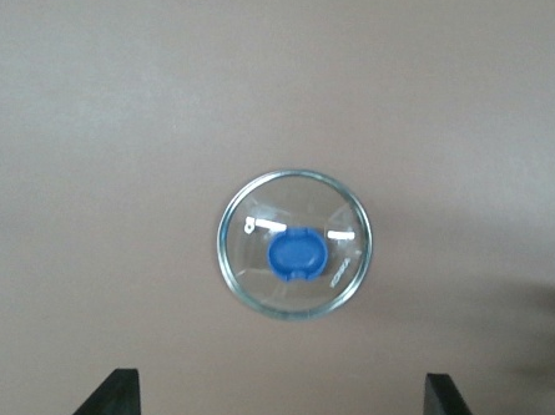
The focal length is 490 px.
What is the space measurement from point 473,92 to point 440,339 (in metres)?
0.29

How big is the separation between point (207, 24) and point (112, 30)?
0.325 ft

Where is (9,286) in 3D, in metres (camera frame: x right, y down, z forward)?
(-0.293, 0.087, 0.548)

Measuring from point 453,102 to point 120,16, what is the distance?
371 mm

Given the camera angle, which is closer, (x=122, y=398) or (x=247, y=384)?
(x=122, y=398)

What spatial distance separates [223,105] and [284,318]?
9.77 inches

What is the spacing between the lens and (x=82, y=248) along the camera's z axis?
0.55 meters

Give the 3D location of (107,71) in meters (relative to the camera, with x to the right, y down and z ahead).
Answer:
(-0.178, -0.144, 0.528)

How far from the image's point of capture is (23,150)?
21.05 inches

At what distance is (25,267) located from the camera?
546 millimetres

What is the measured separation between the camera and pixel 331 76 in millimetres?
530

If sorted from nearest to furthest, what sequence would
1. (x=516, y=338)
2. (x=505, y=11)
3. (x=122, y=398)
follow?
(x=122, y=398)
(x=505, y=11)
(x=516, y=338)

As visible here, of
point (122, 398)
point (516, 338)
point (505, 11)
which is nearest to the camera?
point (122, 398)

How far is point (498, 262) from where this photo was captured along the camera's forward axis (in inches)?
21.63

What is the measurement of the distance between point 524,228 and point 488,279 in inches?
2.89

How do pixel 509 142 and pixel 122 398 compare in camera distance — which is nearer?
pixel 122 398

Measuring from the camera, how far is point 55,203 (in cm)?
54.0

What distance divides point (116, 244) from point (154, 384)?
0.545 ft

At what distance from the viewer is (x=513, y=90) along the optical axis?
1.745 feet

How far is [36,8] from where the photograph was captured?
52.2 cm

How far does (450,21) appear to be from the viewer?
0.53 metres

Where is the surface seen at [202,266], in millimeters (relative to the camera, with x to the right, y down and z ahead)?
(-83, 66, 547)
